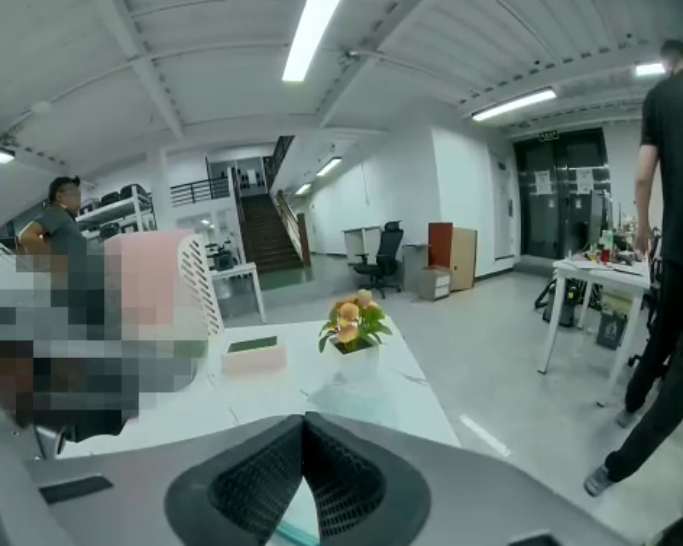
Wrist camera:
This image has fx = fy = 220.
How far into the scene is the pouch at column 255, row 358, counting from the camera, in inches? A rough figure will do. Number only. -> 15
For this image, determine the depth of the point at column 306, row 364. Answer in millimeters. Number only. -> 413
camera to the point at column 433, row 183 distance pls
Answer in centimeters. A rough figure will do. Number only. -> 306
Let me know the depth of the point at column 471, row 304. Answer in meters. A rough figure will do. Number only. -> 2.58
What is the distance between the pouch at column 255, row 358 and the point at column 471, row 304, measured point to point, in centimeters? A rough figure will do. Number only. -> 285
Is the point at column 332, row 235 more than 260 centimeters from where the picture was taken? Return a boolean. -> True
